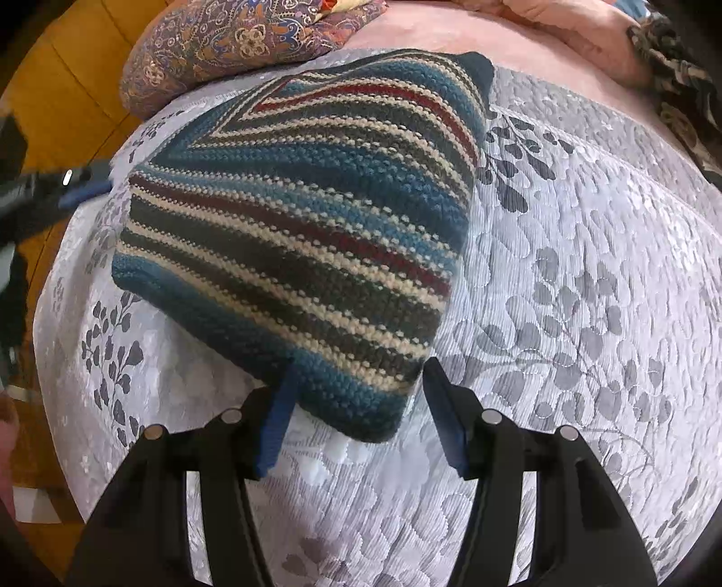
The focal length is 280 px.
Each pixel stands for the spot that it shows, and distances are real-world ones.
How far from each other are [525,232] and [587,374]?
10.9 cm

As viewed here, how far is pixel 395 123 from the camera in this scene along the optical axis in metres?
0.117

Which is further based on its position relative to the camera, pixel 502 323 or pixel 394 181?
pixel 502 323

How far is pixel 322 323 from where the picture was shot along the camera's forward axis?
4.66 inches

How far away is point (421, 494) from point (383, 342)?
9.9 cm

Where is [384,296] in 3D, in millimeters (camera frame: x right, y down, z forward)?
(9, 0, 116)

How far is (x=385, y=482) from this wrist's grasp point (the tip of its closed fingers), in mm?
72

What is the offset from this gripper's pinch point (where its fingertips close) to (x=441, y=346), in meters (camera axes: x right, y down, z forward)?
(0.045, -0.008, 0.028)

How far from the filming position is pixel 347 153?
0.385 feet

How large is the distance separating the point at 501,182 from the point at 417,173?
0.116m

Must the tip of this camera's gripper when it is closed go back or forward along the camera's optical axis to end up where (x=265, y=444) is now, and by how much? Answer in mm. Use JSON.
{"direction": "back", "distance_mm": 60}

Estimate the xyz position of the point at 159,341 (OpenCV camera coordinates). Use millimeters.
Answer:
(-174, 38, 189)

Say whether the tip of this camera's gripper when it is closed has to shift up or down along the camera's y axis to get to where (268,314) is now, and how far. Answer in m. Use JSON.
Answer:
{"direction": "up", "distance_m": 0.029}

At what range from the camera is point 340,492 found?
136mm

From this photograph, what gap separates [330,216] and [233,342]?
0.078 metres

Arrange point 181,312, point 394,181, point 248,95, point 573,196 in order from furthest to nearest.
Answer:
1. point 248,95
2. point 573,196
3. point 181,312
4. point 394,181

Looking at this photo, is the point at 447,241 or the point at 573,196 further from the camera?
the point at 573,196

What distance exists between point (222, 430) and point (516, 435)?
0.281 ft

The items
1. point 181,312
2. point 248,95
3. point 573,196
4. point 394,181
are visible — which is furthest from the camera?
point 248,95

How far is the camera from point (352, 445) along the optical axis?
146mm

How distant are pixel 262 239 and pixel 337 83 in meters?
0.121

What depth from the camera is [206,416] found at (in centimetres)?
16.1

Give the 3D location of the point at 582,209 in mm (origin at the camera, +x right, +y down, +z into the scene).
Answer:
(184, -74, 169)

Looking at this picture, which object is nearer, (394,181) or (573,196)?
(394,181)

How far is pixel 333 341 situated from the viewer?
0.387 ft

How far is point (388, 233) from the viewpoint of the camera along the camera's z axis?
4.55 inches

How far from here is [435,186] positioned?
11.8cm
